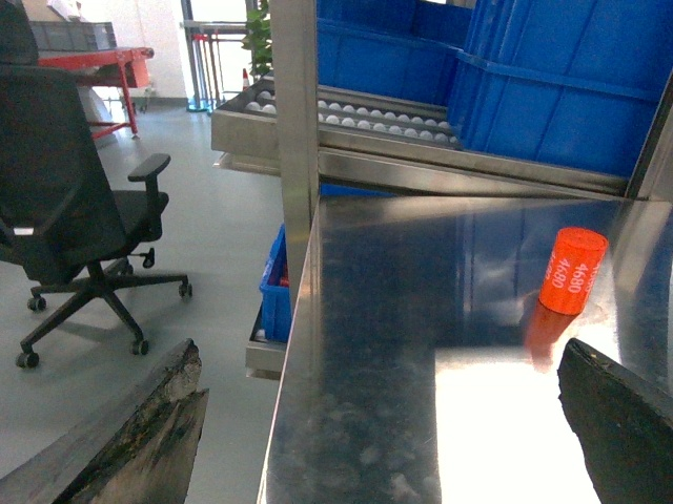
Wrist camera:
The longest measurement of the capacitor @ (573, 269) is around 3.7 in.
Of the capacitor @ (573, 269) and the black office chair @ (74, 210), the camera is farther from the black office chair.
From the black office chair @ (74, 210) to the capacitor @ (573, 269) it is 54.9 in.
